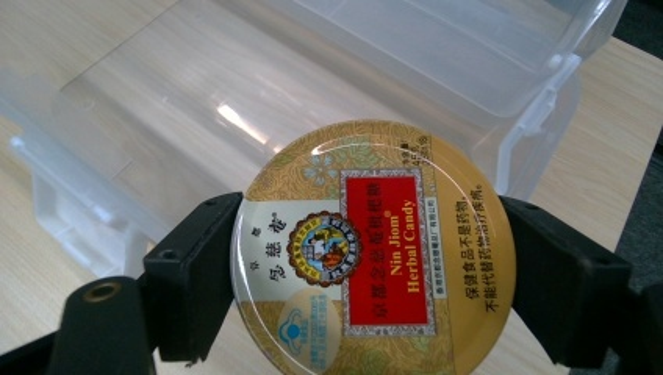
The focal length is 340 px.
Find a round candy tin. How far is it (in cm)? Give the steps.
Pixel: (374, 261)
Endpoints: (235, 246), (513, 246)
Size in the image = 513 − 235 = 278 px
True size ≈ 6.4 cm
Distance from the camera = focal length × true size / size in the image = 340 × 6.4 / 278 = 7.8 cm
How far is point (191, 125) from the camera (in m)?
0.264
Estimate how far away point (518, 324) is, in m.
0.218
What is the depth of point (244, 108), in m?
0.272
